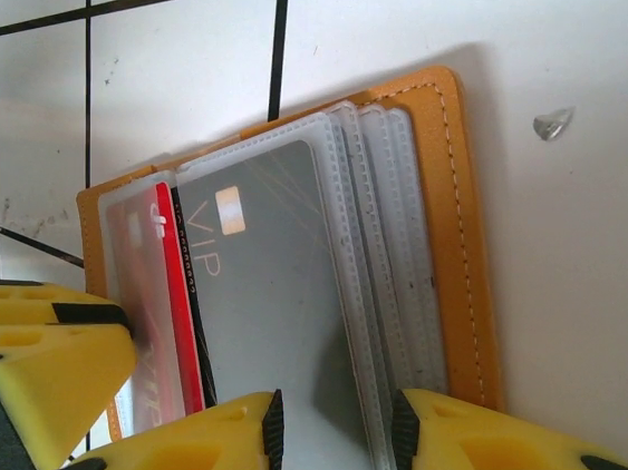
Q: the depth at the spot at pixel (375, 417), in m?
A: 0.091 m
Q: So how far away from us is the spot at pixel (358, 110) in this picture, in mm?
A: 93 mm
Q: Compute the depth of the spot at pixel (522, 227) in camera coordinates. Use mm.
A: 84 mm
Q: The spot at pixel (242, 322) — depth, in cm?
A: 11.0 cm
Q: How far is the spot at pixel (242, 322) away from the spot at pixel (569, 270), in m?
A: 0.074 m
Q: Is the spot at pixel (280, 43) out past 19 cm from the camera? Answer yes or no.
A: no
